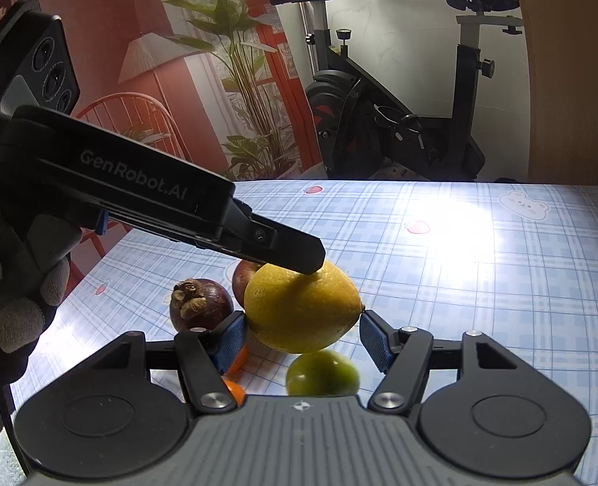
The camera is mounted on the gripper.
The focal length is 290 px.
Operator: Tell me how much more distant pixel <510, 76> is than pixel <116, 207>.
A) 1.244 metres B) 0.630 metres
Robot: B)
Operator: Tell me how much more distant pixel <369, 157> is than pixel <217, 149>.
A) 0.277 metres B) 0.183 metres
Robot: B)
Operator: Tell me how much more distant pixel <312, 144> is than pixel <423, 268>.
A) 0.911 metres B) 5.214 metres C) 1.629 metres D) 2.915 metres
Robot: A)
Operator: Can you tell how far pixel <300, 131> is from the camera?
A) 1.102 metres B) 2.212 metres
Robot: A)
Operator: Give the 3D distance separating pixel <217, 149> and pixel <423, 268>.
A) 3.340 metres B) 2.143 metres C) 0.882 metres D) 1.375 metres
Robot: C)
